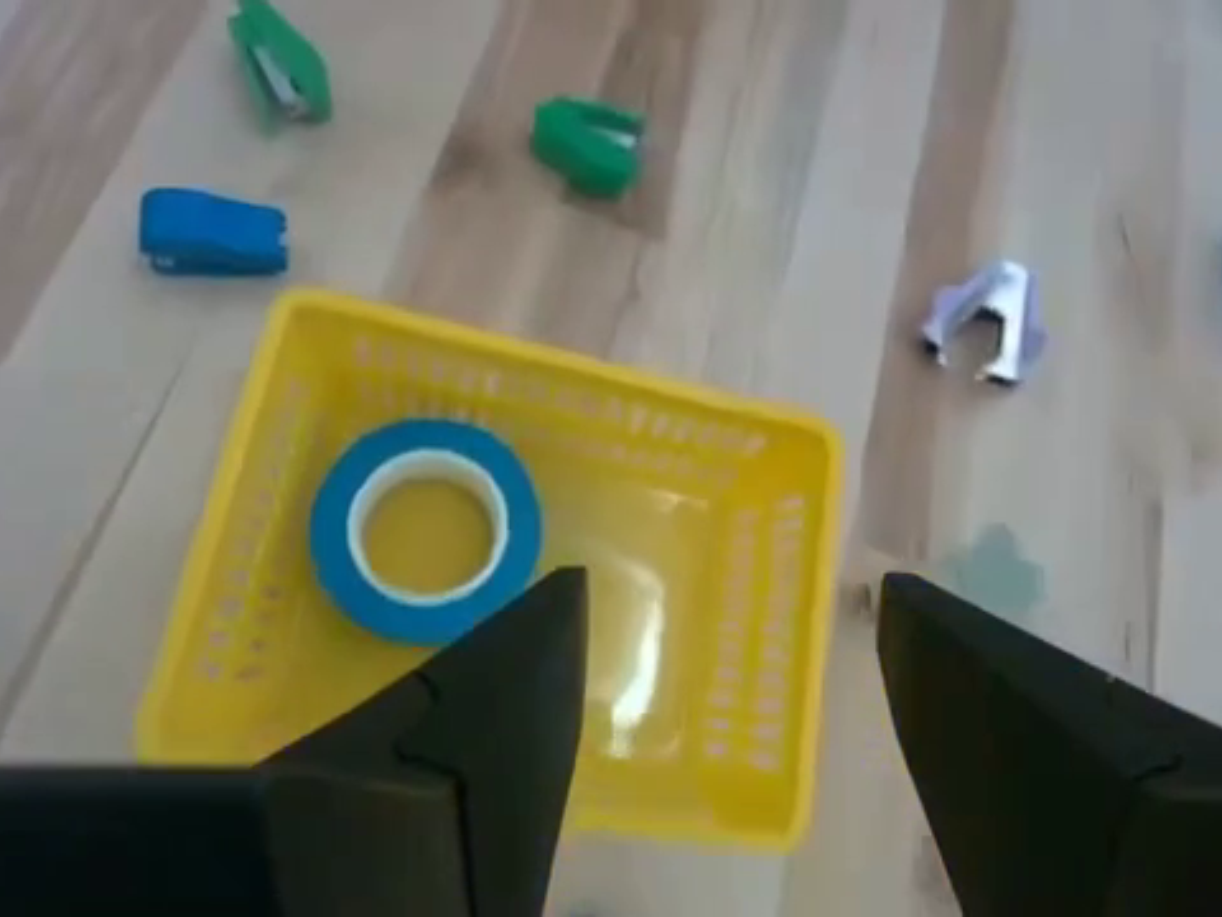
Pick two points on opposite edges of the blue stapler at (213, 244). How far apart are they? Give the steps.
True span ≈ 2.3 cm
Edge pixels: (213, 194), (213, 273)
Apparent span = 273 − 194 = 79 px
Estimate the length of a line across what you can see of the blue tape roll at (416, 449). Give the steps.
True span ≈ 6.1 cm
Edge pixels: (329, 595), (518, 460)
Apparent span = √((518 − 329)² + (595 − 460)²) = 232 px
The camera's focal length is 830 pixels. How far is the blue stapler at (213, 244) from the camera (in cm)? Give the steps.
Distance = focal length × true span ÷ apparent span = 830 × 2.3 ÷ 79 = 24.2 cm
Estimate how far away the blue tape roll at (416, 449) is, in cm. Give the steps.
Distance = focal length × true span ÷ apparent span = 830 × 6.1 ÷ 232 = 21.8 cm
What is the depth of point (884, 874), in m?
0.257
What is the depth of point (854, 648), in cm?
27.7
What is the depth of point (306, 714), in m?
0.226
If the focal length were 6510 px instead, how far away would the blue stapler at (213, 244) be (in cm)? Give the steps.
Distance = focal length × true span ÷ apparent span = 6510 × 2.3 ÷ 79 = 189.5 cm
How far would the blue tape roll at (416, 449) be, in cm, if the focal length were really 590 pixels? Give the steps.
Distance = focal length × true span ÷ apparent span = 590 × 6.1 ÷ 232 = 15.5 cm
